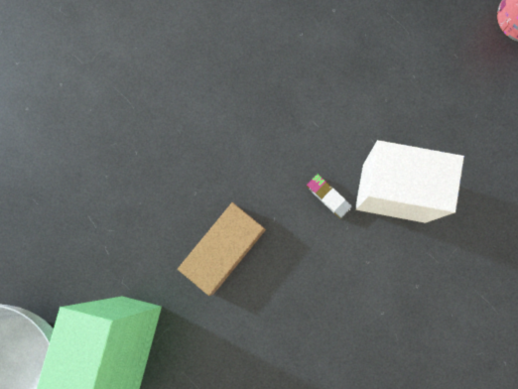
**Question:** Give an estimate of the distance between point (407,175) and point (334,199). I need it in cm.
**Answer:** 13.6 cm.

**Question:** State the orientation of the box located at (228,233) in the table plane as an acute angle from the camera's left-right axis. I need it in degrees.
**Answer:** 51 deg.

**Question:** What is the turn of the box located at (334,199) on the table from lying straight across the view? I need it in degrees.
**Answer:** 44 deg.

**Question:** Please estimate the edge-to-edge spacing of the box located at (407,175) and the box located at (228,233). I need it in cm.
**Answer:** 10.3 cm.

